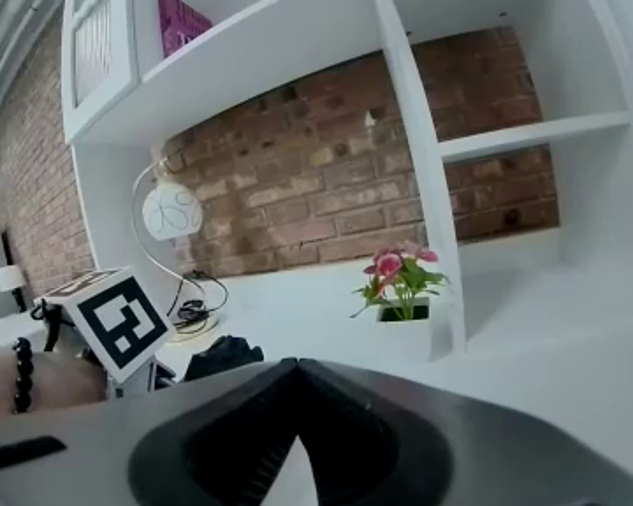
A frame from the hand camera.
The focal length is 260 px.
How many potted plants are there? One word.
One
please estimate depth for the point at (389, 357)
About 37.7 cm.
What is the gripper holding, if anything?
The gripper doesn't appear to be holding anything.
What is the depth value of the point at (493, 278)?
About 45.7 cm.
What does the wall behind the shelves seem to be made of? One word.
Brick
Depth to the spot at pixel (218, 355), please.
About 26.6 cm.
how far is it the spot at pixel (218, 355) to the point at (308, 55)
About 53.0 cm.
